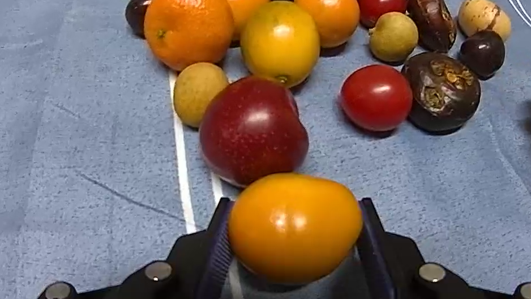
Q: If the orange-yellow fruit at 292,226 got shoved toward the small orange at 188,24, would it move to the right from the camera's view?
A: no
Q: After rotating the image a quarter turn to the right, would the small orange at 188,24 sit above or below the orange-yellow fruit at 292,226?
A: above
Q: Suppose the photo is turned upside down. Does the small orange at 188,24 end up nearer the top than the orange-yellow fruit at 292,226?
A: no
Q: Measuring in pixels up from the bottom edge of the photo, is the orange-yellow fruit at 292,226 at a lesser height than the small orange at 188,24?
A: yes
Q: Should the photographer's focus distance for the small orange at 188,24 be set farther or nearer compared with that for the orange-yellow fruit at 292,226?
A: farther
